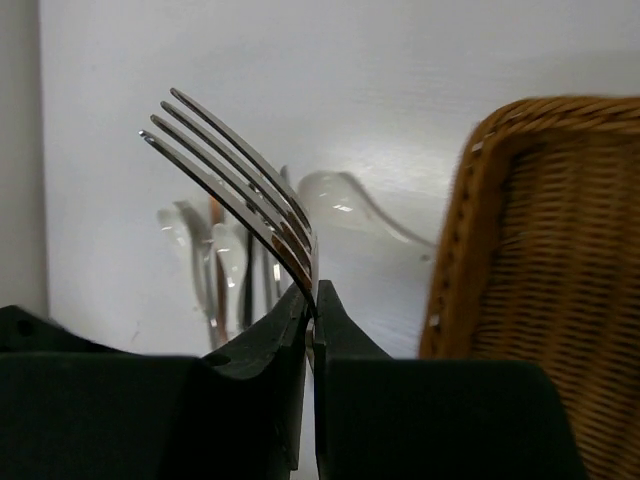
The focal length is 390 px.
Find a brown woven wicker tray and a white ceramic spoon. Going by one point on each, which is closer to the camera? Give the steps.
Brown woven wicker tray: pixel (536, 284), depth ~ 25.0 cm
White ceramic spoon: pixel (227, 242), depth ~ 38.3 cm
Depths: 25.0 < 38.3
Closer: brown woven wicker tray
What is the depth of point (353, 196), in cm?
32.0
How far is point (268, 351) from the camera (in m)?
0.08
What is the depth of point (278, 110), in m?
0.35
